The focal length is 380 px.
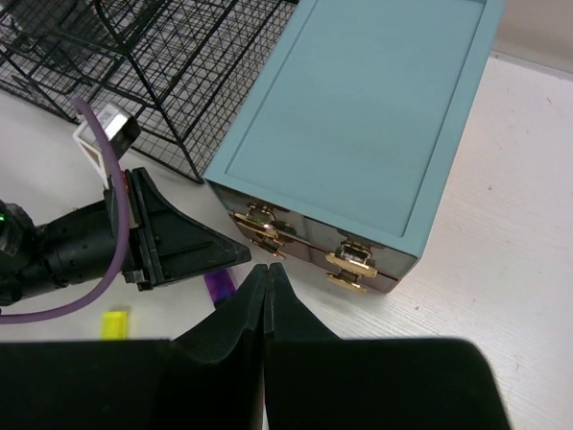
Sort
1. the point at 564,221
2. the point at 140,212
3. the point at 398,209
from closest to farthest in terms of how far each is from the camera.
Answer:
the point at 398,209, the point at 140,212, the point at 564,221

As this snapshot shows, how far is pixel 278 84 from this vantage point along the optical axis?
0.977ft

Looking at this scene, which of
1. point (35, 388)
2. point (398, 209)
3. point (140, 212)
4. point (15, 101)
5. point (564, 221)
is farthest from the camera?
point (15, 101)

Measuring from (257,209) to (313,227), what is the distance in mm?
47

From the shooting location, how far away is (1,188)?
1.545 ft

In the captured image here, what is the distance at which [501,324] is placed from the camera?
353mm

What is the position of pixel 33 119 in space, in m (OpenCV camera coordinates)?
(-0.342, -0.129, 0.506)

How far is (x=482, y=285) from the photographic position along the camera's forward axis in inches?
14.46

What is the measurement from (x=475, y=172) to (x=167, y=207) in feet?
1.050

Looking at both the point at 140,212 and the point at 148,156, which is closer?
the point at 140,212

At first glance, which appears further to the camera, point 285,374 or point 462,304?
point 462,304

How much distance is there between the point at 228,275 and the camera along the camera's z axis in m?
0.391

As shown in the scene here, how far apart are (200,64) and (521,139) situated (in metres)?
0.401

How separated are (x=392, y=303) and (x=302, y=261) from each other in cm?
9.8

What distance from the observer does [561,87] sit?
17.08 inches

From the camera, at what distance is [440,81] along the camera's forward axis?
11.07 inches

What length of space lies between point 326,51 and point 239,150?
0.357 ft

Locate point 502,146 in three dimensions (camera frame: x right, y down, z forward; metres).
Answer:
(0.237, -0.075, 0.416)

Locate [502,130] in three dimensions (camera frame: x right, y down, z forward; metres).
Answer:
(0.240, -0.095, 0.423)

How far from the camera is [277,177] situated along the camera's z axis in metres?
0.271

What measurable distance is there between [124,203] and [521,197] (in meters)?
0.382

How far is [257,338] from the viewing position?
80mm
